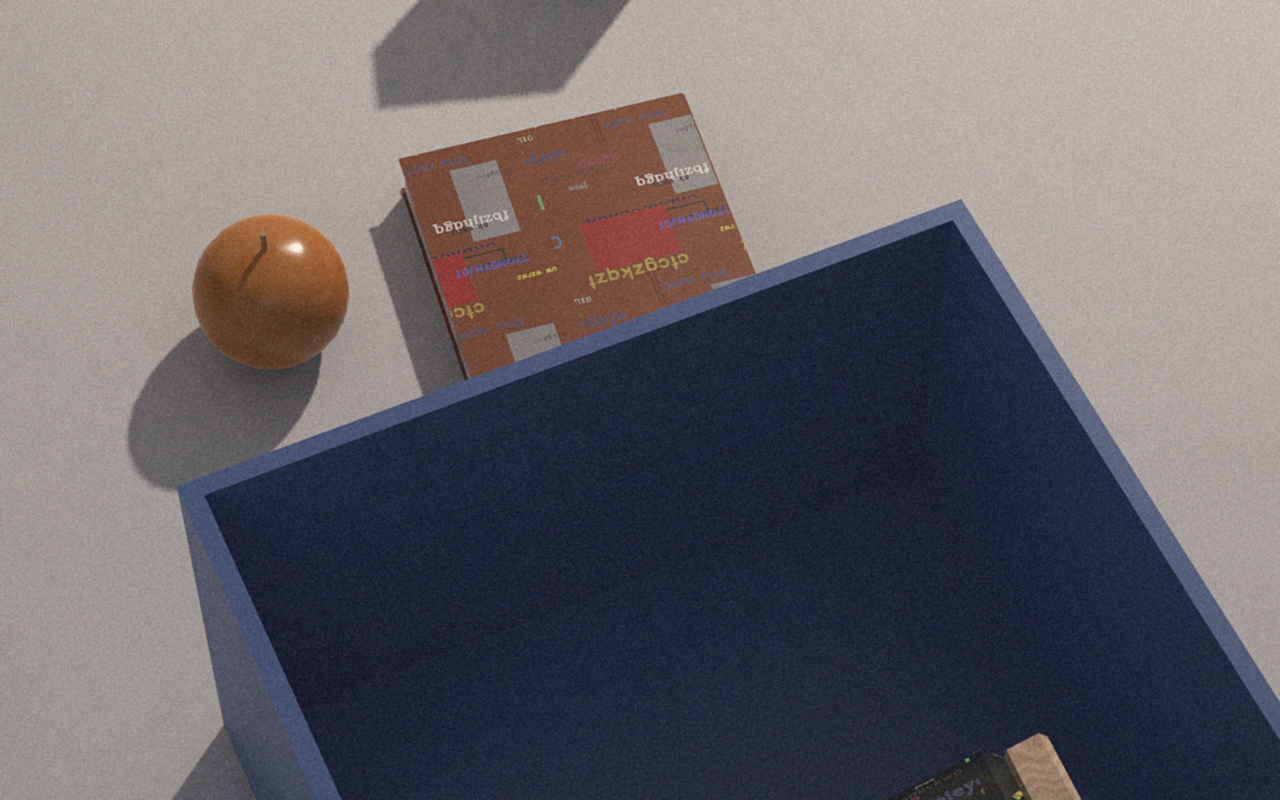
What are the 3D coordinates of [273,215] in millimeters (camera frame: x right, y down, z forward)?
(-148, -74, 1362)

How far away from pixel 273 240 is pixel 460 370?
0.315 feet

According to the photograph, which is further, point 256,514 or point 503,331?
point 503,331

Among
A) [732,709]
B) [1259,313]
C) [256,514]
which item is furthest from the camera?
[1259,313]

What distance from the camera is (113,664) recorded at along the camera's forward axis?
1304 millimetres

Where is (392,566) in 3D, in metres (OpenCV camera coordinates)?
(-0.090, 0.061, 1.236)

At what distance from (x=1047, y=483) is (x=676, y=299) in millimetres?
218

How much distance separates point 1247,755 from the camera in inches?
44.43

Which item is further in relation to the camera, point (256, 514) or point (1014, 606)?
point (1014, 606)

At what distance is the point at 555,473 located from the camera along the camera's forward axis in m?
1.234

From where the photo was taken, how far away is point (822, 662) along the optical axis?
1.303 meters

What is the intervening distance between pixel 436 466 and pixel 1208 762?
28.8 cm

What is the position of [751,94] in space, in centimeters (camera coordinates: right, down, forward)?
(4.8, -13.2, 146.3)

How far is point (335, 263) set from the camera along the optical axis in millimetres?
1356

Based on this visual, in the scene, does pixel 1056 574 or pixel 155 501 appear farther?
pixel 155 501

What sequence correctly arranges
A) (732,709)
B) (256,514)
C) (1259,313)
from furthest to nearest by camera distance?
(1259,313)
(732,709)
(256,514)

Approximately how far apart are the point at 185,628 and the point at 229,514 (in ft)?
0.532

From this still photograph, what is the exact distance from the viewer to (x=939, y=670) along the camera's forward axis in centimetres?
130.2

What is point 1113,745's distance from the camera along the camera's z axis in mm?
1249

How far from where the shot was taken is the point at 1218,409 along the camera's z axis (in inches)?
54.09

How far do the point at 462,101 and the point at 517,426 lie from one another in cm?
29.8

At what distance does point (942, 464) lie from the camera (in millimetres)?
1320

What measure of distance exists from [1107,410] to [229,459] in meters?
0.355
